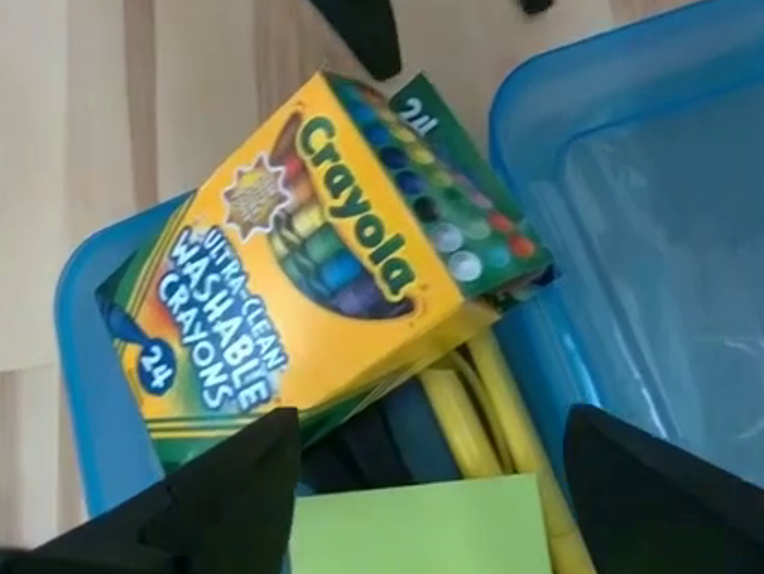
the yellow-green crayon box located at <307, 253> forward separation from the fingertips along the gripper's axis	5 cm
the yellow-green crayon box located at <307, 253> left/right of gripper	Left
Tool tip up/down in camera frame to the yellow-green crayon box located at <307, 253>	Up
